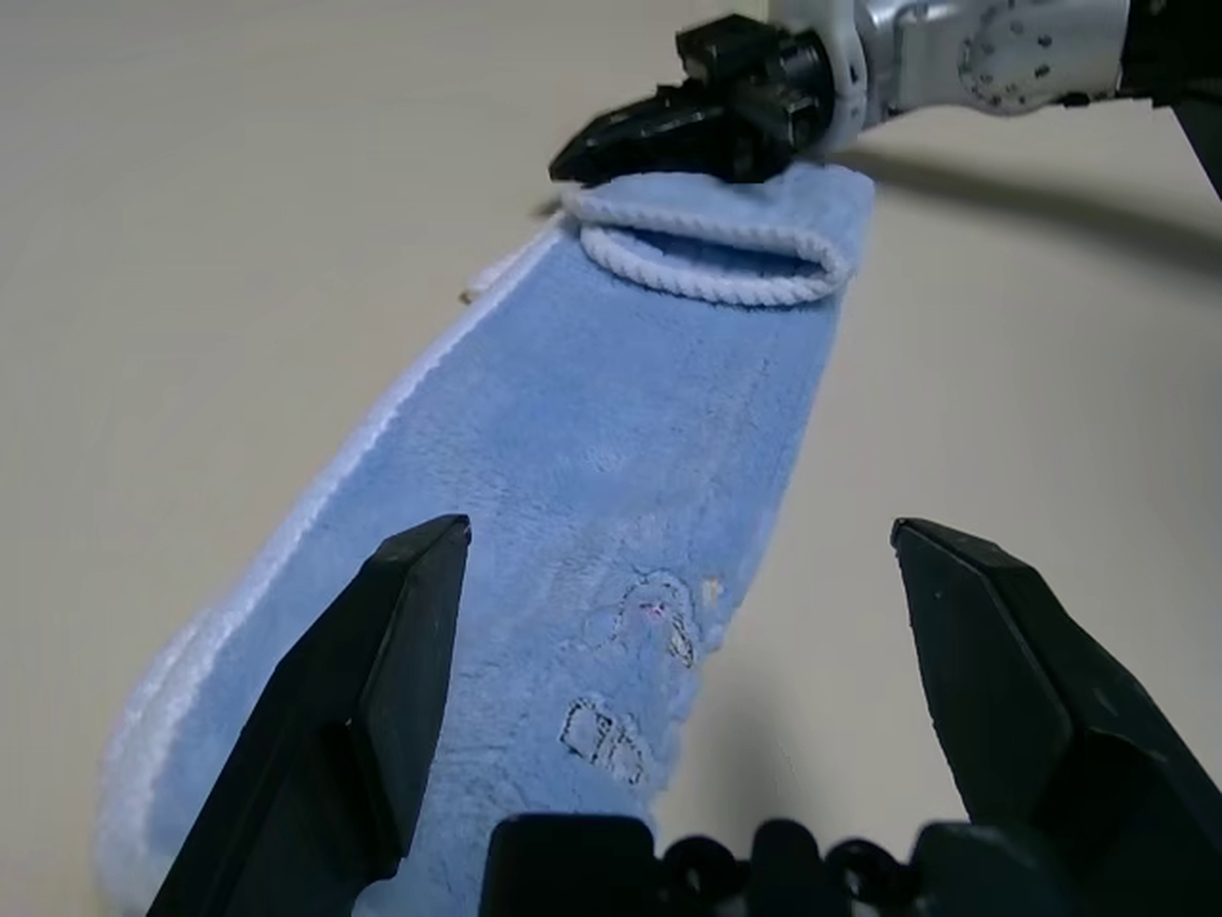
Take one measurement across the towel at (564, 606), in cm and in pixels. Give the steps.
Actual size: about 11.1 cm
Edge pixels: (359, 429), (687, 713)
Size in pixels = sqrt((687 - 359)^2 + (713 - 429)^2) = 434 px
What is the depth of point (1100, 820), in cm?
7.1
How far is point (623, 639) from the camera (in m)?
0.17
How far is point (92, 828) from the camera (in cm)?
13.7
